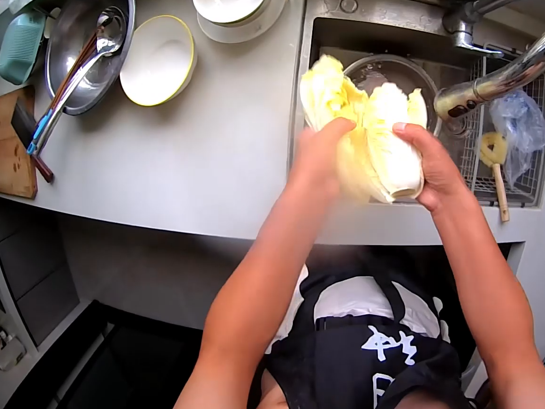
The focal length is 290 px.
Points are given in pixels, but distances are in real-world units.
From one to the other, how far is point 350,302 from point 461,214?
9.07 inches

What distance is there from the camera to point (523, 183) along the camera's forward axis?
557mm

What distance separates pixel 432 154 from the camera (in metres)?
0.299

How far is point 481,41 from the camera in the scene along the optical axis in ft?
1.454

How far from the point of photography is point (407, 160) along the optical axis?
0.324 m

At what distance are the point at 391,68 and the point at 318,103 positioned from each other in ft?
1.481

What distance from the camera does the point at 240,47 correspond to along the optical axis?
52.2cm

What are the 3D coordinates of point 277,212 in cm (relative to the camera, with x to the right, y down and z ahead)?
(0.5, 0.9, 34.2)

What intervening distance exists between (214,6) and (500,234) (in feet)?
2.621

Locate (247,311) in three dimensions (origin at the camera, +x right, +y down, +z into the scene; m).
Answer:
(-0.033, 0.122, 0.322)

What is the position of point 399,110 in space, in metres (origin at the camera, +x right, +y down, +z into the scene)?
(0.158, -0.120, 0.331)

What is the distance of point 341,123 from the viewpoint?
0.352m

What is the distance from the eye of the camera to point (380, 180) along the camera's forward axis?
1.178 feet

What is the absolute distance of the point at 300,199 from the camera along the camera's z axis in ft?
1.096

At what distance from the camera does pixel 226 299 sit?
33.8 cm

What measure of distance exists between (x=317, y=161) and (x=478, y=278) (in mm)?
244
